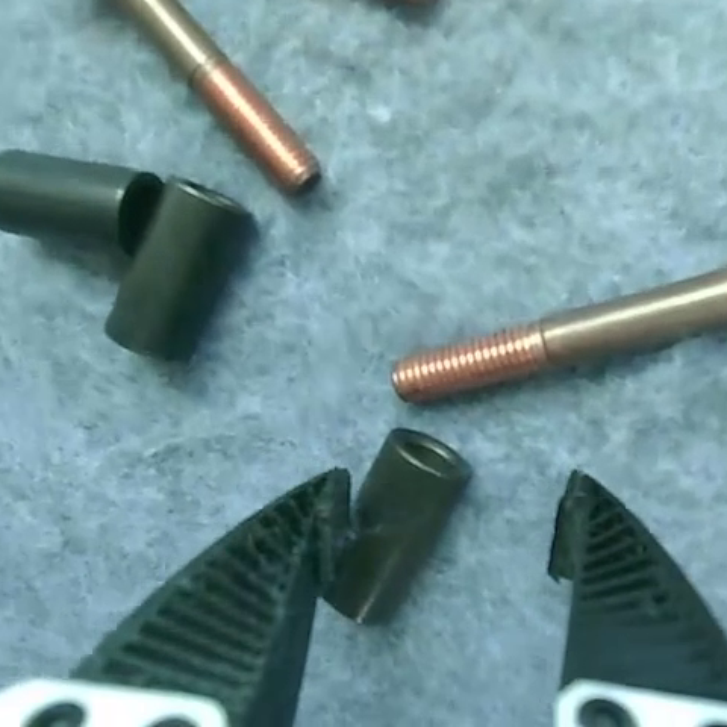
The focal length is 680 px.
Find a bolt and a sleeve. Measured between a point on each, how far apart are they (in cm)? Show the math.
Bolt: pixel (609, 321), depth: about 11.6 cm
Sleeve: pixel (393, 523), depth: about 12.3 cm
Difference in the image plane: about 5.2 cm
Depth difference = 12.3 - 11.6 = 0.7 cm
Total distance = sqrt(difference in the image plane^2 + depth difference^2) = sqrt(5.2^2 + 0.7^2) = 5.2 cm
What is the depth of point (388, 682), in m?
0.142
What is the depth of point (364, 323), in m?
0.136
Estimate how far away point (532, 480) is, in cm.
13.0
